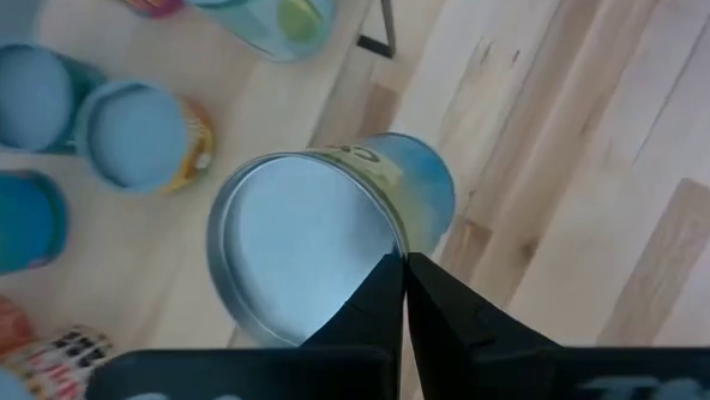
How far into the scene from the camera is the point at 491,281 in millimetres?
366

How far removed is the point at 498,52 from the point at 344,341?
36.1cm

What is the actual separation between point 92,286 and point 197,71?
0.156 m

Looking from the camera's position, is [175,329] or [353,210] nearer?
[353,210]

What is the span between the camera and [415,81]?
367 millimetres

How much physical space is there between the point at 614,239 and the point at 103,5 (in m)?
0.440

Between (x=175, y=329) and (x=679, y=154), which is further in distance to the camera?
(x=679, y=154)

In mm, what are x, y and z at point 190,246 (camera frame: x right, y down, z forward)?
(-104, 30, 248)

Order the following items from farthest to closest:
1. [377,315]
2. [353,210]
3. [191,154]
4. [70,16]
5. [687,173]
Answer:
1. [687,173]
2. [70,16]
3. [191,154]
4. [353,210]
5. [377,315]

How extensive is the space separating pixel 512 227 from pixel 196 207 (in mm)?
274

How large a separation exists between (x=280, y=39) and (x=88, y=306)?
0.702ft

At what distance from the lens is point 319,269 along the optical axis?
0.131m

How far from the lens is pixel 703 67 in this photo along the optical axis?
0.334m

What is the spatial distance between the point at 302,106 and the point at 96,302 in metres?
0.187

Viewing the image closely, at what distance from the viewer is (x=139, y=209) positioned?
25.1 centimetres

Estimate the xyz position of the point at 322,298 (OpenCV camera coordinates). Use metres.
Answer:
(-0.011, 0.033, 0.132)

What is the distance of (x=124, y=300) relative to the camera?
25.5 centimetres

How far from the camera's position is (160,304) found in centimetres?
25.2

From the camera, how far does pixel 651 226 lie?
0.345 m

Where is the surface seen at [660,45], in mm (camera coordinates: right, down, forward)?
(274, -139, 337)

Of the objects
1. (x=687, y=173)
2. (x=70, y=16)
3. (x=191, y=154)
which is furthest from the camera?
(x=687, y=173)

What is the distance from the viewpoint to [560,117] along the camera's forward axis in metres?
0.351

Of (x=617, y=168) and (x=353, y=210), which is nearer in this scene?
(x=353, y=210)
